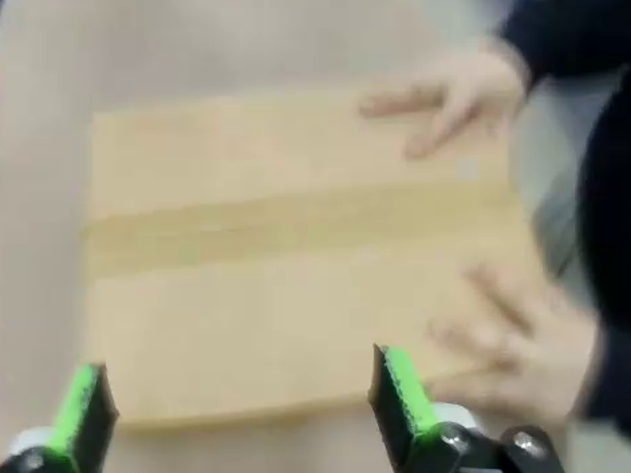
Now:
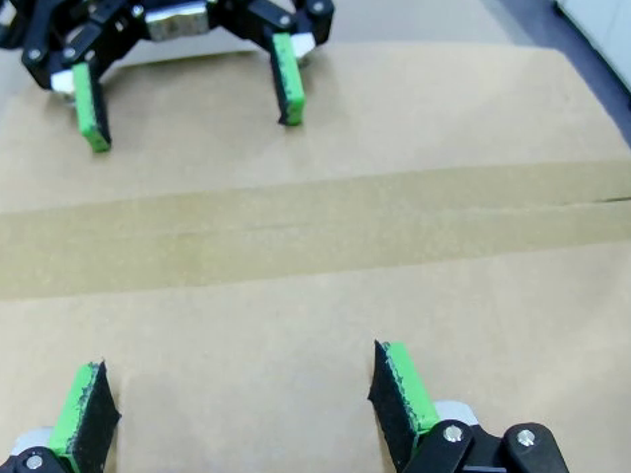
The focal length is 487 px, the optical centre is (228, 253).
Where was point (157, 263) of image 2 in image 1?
[216, 256]
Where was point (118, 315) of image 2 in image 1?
[200, 288]
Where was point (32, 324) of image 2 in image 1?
[150, 296]
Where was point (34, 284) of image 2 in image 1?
[143, 272]
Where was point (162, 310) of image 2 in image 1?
[224, 283]
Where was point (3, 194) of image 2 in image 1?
[99, 209]
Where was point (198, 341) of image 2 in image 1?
[246, 299]
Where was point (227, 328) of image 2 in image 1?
[260, 292]
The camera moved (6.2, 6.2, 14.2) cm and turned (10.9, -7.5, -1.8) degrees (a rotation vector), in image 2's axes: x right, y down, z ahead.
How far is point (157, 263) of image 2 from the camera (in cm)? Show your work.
In image 1: (216, 256)
Lens distortion: small
Corrected for the turn = (216, 256) rotated by (-10.9, 7.5, 1.8) degrees = (279, 351)
Parallax in x = 279 - 157 = 122 px
Pixels from centre = 279 - 228 = 51 px
Depth = (focal length × move right - pixels from centre × move ahead) / parallax = (487 × 6.2 - 51 × 14.2) / 122 = (3019.4 - 724.2) / 122 = 2295.2 / 122 = 18.8 cm
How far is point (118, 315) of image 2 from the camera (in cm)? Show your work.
In image 1: (200, 288)
Lens distortion: small
Corrected for the turn = (200, 288) rotated by (-10.9, 7.5, 1.8) degrees = (262, 384)
Parallax in x = 262 - 118 = 144 px
Pixels from centre = 262 - 228 = 34 px
Depth = (focal length × move right - pixels from centre × move ahead) / parallax = (487 × 6.2 - 34 × 14.2) / 144 = (3019.4 - 482.8) / 144 = 2536.6 / 144 = 17.6 cm
